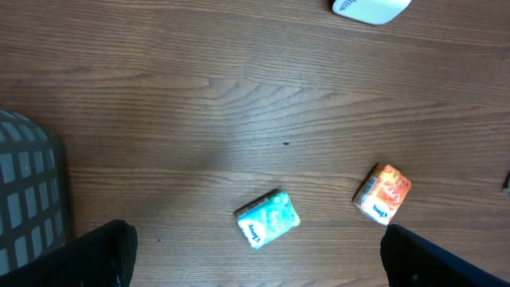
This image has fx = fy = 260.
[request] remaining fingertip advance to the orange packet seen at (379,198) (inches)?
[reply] Around 8.9 in to go.
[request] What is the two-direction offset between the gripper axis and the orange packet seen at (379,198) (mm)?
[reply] In the gripper's own frame, pointing the fingers straight at the orange packet seen at (379,198) calls for a shift of 175 mm to the right and 158 mm down.
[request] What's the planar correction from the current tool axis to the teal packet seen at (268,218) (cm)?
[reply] The alignment correction needed for the teal packet seen at (268,218) in the tool frame is 1.5 cm to the right and 16.5 cm down.
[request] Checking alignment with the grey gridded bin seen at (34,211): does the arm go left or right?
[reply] Left, judging by the image.
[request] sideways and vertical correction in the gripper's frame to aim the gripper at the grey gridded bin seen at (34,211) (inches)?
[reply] Move 7.9 in to the left and 3.3 in down.
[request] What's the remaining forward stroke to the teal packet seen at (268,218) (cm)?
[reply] 19.3 cm along the approach axis.
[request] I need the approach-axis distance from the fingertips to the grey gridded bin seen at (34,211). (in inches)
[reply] Still 4.3 in.
